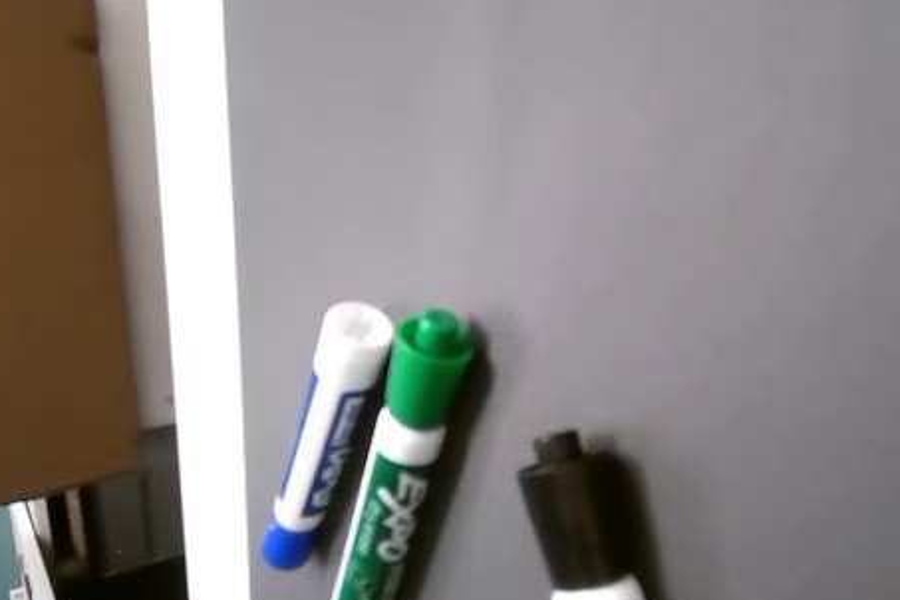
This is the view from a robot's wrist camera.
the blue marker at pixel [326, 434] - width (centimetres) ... 1.7
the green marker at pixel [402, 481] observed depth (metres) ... 0.169
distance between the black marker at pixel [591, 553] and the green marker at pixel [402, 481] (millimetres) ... 65
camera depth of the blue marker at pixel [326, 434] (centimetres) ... 20.2
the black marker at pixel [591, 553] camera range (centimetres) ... 11.8
